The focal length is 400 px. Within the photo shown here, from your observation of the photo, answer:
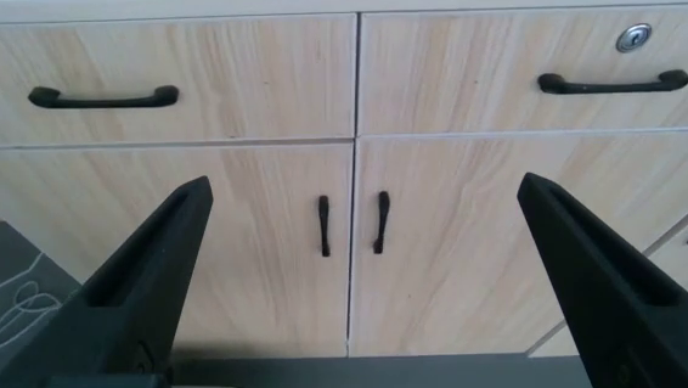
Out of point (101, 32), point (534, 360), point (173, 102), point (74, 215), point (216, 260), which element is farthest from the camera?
point (534, 360)

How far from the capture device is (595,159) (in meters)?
0.506

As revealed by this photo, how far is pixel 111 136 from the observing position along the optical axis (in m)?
0.411

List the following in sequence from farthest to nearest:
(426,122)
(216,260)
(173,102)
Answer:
(216,260) > (426,122) > (173,102)

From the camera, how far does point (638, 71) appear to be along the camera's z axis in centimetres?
39.0

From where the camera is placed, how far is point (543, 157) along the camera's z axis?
1.631 ft

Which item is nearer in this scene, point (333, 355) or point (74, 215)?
point (74, 215)

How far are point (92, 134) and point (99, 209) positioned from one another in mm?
166

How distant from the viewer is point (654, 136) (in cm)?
47.3

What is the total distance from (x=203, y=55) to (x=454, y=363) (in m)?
0.944

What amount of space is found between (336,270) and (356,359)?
41.2cm

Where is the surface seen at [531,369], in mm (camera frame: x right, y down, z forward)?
(473, 442, 993)

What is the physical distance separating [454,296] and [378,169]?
0.434 metres

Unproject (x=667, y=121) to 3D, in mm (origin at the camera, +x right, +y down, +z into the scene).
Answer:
(365, -82, 452)

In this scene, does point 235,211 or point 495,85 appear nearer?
point 495,85

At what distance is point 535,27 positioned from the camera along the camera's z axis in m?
0.342

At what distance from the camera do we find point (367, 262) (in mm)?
689

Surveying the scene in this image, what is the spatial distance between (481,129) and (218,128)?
0.284 meters

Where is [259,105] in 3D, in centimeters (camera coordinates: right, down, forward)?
(-8.2, -8.6, 38.5)

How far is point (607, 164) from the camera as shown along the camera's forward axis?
51.3 centimetres

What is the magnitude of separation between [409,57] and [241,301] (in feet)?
2.069

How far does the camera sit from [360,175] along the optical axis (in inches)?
19.38

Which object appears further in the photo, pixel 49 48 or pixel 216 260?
pixel 216 260
